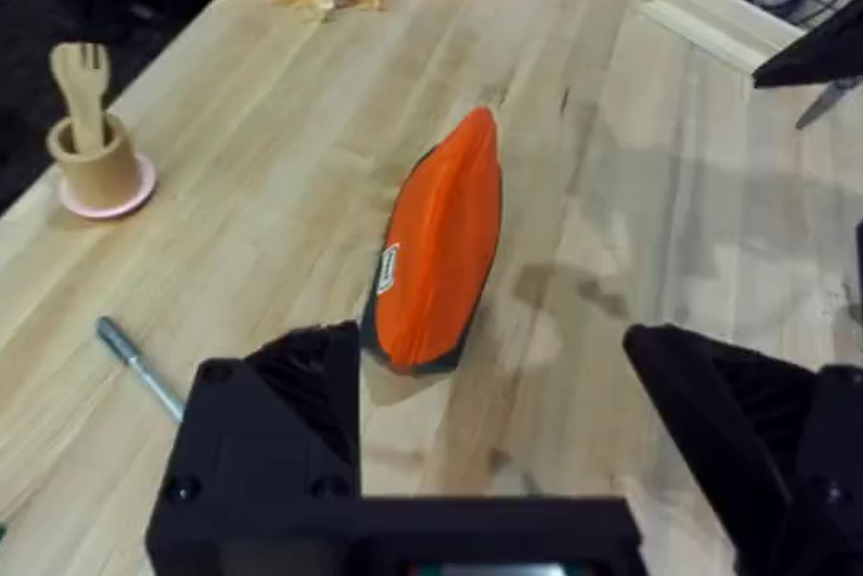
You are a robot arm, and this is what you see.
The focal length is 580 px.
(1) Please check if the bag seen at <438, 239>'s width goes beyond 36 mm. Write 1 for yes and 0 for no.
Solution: 1
